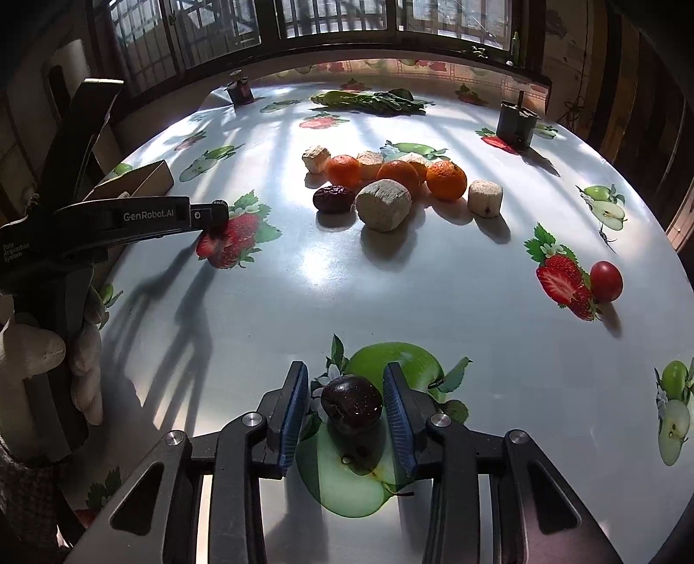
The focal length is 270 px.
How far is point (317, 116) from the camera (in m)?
0.346
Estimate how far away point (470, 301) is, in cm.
14.5
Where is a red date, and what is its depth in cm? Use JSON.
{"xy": [333, 198], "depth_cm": 18.5}
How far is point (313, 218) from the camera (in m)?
0.196
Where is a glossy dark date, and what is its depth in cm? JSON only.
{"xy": [352, 404], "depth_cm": 10.1}
